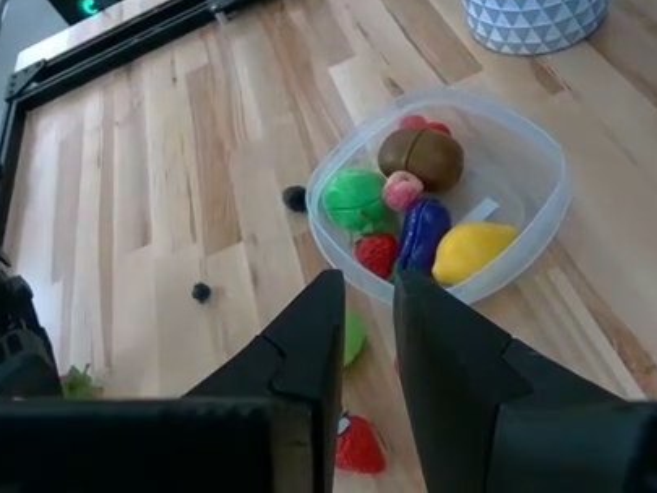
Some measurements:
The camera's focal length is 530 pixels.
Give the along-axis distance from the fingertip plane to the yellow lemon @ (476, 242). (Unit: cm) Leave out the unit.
20.6
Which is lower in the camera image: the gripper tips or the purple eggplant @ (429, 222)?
the gripper tips
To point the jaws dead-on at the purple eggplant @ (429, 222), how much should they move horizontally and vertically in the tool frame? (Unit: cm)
right: 5.8; down: 8.0
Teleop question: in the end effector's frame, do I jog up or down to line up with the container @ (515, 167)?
down
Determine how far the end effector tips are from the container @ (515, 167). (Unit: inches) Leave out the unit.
13.4
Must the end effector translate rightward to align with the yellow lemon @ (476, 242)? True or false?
true
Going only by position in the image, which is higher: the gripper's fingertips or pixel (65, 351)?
the gripper's fingertips
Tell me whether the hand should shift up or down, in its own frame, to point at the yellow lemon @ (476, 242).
down
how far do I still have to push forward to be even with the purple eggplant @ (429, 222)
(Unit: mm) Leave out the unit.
244
